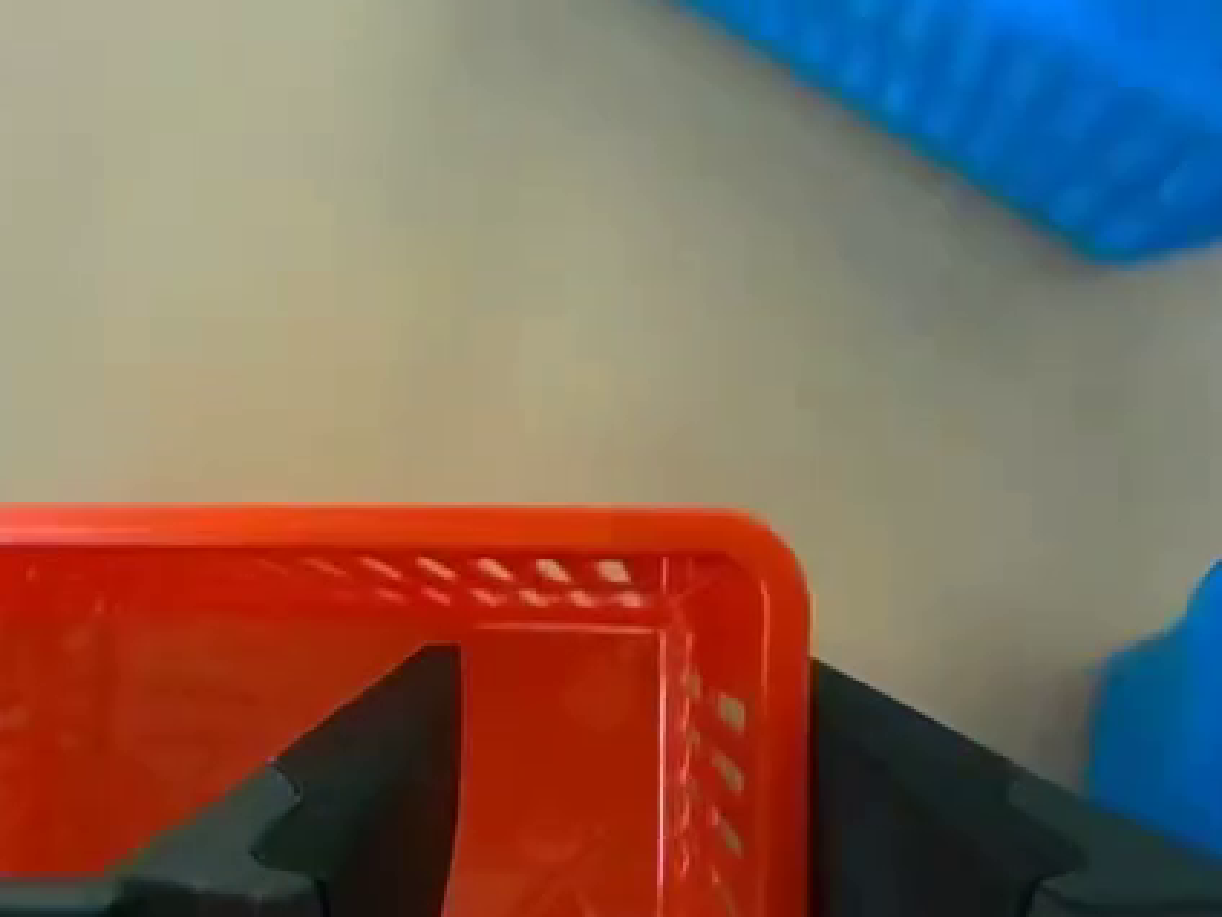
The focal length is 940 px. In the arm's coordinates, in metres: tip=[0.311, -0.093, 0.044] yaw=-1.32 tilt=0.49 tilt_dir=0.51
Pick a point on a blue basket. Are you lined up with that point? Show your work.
Blue basket: pixel (1174, 125)
Spot straight below the gripper: (625, 675)
Offset right in the picture ≈ 0.063 m
Offset up in the picture ≈ 0.060 m
Picture right, in the arm's axes = (cos(yaw), sin(yaw)) = (cos(-1.32), sin(-1.32)) = (0.248, -0.969)
Picture up, in the arm's axes = (-sin(yaw), cos(yaw)) = (0.969, 0.248)
Move = offset right × picture right + offset up × picture up = 0.063 × (0.248, -0.969) + 0.060 × (0.969, 0.248) = (0.074, -0.046) m
Goal = tip + move = (0.311, -0.093) + (0.074, -0.046) = (0.385, -0.139) m
Distance to move = √(0.074² + (-0.046)²) = 0.087 m
Lined up (within 0.02 m)? 0.087 ≥ 0.02, so no
